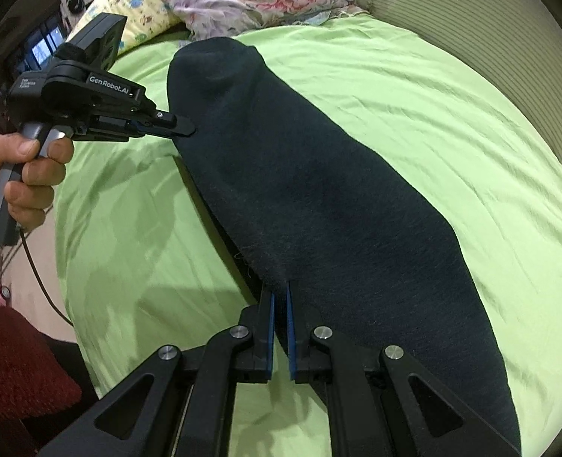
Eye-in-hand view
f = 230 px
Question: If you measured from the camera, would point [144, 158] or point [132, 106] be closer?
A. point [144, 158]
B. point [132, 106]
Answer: B. point [132, 106]

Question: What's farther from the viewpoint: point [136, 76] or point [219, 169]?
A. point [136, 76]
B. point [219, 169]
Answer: A. point [136, 76]

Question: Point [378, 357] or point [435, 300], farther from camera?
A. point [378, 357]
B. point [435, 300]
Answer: B. point [435, 300]

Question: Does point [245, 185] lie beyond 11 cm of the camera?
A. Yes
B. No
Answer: A. Yes

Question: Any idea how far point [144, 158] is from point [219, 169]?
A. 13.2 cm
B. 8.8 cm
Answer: B. 8.8 cm

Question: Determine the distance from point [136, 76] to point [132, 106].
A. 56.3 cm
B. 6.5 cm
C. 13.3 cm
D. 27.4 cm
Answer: D. 27.4 cm

